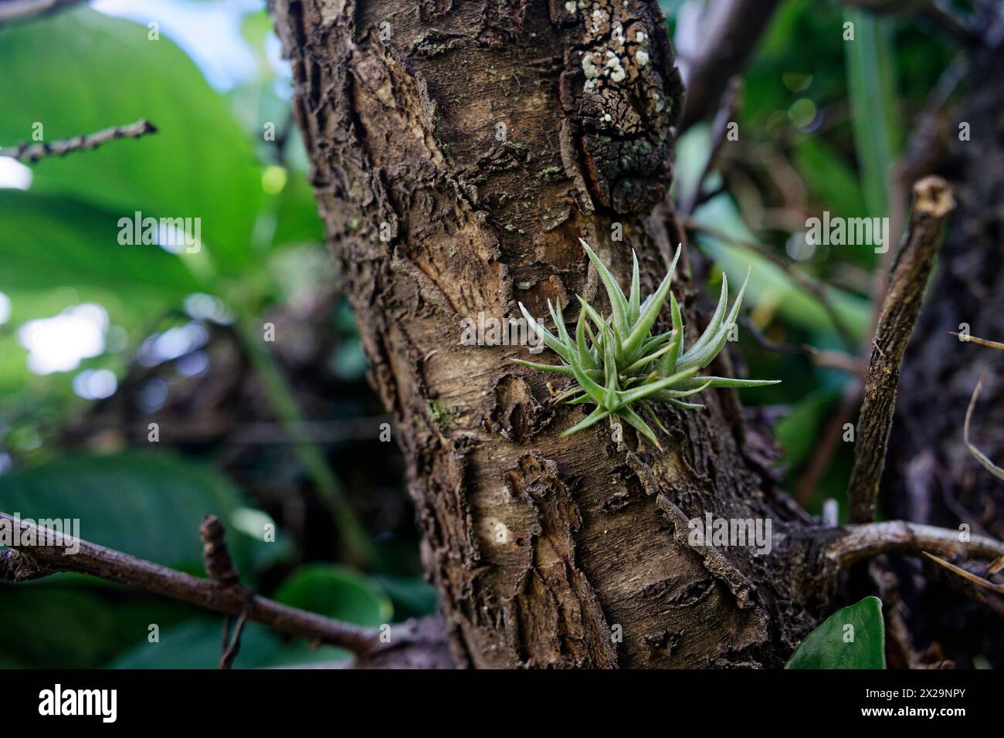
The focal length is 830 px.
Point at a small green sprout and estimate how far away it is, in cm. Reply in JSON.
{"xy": [635, 351], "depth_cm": 22.5}
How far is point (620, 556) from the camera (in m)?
0.259
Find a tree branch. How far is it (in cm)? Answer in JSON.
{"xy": [896, 340], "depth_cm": 23.2}
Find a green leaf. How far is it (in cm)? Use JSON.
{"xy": [873, 104], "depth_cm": 52.1}
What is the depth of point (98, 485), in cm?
50.2
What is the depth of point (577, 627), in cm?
26.1
